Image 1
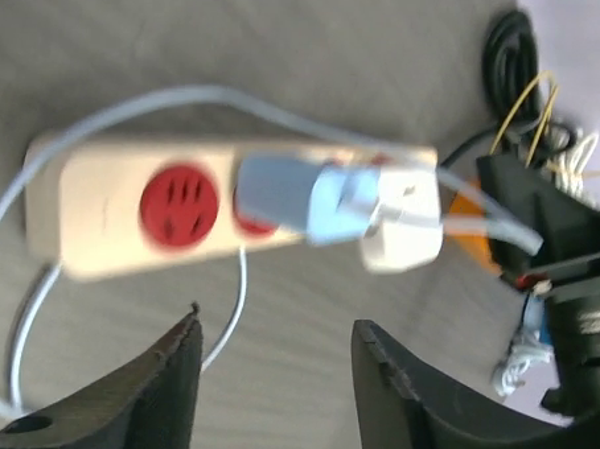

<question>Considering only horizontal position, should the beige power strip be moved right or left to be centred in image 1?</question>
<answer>Right.</answer>
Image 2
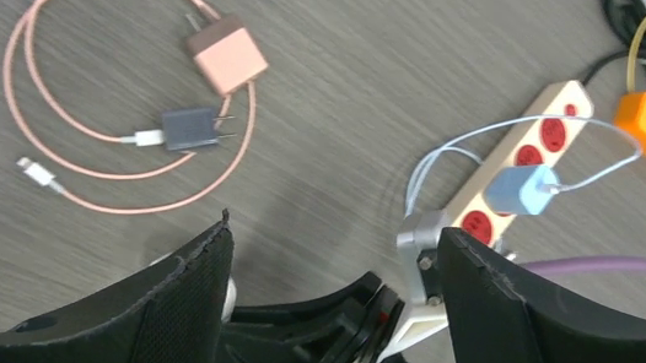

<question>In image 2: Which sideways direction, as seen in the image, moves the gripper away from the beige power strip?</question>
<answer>Left.</answer>
